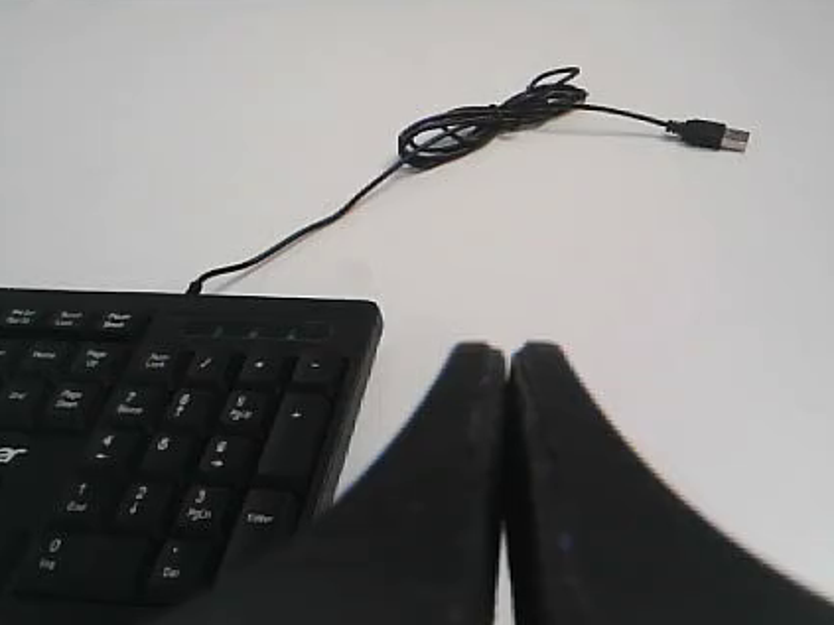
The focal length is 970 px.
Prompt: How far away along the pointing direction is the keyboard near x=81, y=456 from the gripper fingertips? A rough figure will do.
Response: Estimated 17 centimeters.

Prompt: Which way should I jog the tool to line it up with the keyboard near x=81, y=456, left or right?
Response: The keyboard near x=81, y=456? left.

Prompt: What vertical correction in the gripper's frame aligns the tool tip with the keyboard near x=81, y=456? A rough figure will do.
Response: Move 12 centimeters down.

